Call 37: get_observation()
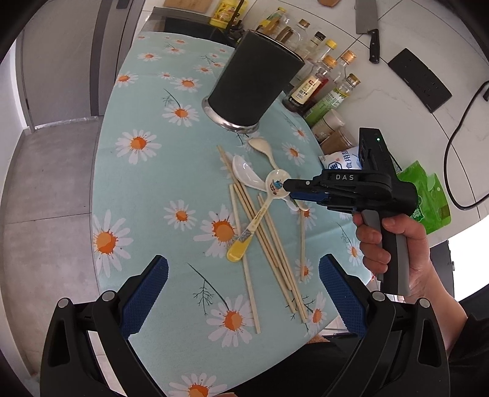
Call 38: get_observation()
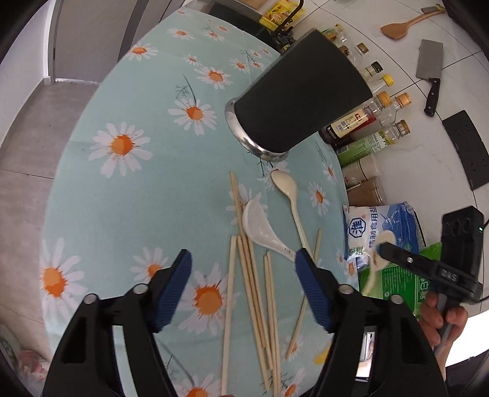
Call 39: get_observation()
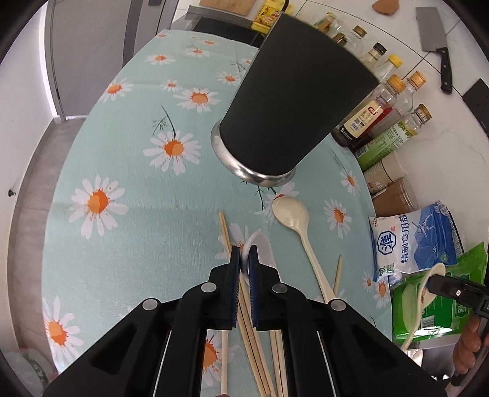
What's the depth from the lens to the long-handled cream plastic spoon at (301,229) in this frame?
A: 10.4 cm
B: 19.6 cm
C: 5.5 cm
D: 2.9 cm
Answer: B
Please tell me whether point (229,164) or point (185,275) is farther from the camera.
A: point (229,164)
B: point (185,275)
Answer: A
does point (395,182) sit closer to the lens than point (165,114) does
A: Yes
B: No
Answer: B
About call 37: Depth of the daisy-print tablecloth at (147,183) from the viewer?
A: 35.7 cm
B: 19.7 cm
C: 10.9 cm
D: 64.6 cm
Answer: B
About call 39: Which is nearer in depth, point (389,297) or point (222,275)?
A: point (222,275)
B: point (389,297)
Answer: A
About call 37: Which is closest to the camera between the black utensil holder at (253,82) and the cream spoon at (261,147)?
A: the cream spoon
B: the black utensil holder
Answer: B
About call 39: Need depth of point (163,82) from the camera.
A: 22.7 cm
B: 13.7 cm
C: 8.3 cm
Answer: A
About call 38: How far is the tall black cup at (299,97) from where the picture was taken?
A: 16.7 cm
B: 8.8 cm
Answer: A
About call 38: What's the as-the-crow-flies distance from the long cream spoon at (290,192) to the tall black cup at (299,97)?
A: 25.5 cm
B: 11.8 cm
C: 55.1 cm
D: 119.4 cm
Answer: B
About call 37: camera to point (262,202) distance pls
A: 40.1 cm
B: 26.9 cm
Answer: B
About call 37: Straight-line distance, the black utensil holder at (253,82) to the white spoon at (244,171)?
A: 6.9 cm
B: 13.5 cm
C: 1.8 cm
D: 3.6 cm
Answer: B
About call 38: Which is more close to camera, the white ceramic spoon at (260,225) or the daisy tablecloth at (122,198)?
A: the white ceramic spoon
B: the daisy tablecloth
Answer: B
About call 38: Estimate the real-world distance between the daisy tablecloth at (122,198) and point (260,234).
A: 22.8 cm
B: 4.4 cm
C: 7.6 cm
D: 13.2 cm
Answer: D
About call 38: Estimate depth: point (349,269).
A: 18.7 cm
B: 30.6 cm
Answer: B
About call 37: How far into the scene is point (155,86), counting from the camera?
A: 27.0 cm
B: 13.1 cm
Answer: A
